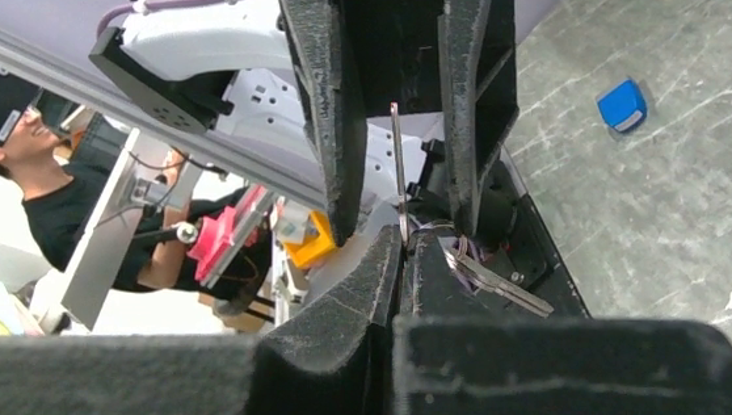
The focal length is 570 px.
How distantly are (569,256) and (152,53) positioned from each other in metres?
0.418

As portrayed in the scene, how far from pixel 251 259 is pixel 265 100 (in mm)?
1188

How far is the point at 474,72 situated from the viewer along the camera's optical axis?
0.491ft

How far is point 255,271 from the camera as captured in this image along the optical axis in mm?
1690

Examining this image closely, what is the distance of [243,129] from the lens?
1.763 feet

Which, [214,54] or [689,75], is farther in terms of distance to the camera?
[689,75]

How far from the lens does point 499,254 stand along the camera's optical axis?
0.647 m

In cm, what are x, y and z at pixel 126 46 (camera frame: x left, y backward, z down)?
(17.9, -44.3, -12.2)

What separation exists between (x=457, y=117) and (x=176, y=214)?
1.551 metres

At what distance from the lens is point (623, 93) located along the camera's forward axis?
550mm

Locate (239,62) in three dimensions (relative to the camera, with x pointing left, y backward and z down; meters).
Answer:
(0.090, -0.414, -0.104)

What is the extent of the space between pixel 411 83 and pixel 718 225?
14.14 inches

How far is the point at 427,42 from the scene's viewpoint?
19.3 centimetres

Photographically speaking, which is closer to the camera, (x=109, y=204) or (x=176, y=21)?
(x=176, y=21)

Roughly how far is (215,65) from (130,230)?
69.7 centimetres

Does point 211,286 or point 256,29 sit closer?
point 256,29

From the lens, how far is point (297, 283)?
1.047 meters

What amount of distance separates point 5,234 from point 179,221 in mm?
1991

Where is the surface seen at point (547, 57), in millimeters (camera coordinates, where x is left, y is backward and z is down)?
(-242, -726, -200)

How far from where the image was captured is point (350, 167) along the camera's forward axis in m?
0.155

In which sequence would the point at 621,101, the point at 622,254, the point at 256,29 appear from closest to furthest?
the point at 256,29 < the point at 622,254 < the point at 621,101

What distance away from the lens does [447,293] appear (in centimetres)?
9.5

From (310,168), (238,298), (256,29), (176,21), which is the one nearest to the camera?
(256,29)
